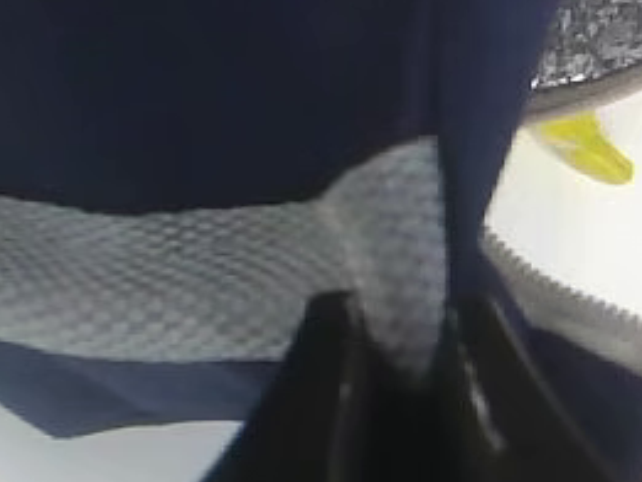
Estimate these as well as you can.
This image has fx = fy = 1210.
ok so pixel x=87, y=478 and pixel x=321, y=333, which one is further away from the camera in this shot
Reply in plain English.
I think pixel x=87, y=478.
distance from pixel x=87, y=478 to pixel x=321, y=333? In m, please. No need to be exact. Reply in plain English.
approx 0.21 m
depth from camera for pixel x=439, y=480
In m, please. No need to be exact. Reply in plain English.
Somewhere near 0.10 m.
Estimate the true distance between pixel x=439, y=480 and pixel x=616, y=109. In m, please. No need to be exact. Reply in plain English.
That's roughly 0.29 m.
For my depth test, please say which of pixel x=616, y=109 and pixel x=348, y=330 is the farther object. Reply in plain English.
Pixel x=616, y=109 is more distant.
